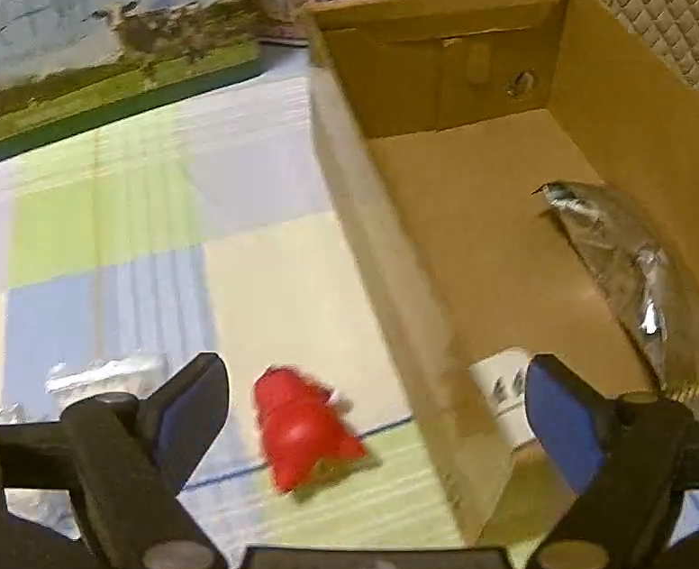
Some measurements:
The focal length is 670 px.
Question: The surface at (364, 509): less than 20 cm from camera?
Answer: No

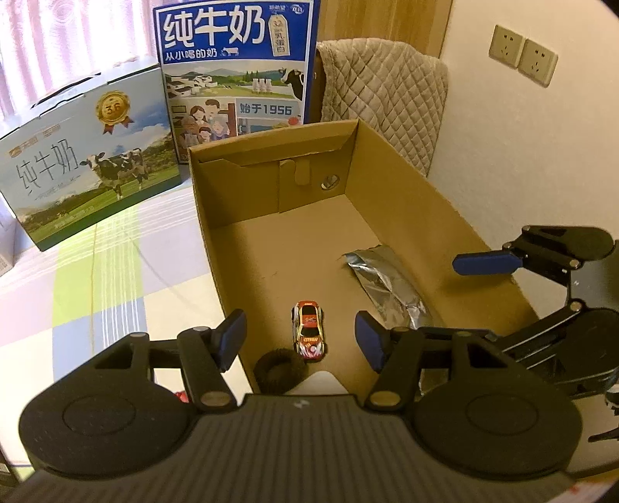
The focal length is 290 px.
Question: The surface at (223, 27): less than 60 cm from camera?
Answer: Yes

